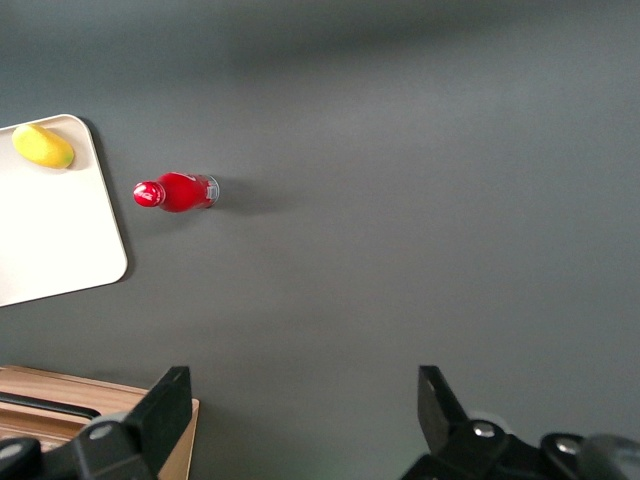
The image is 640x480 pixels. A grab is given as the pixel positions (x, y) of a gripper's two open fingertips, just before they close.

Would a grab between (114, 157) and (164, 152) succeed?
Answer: No

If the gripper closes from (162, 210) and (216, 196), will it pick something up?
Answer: No

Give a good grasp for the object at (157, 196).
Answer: [[155, 172], [160, 215]]

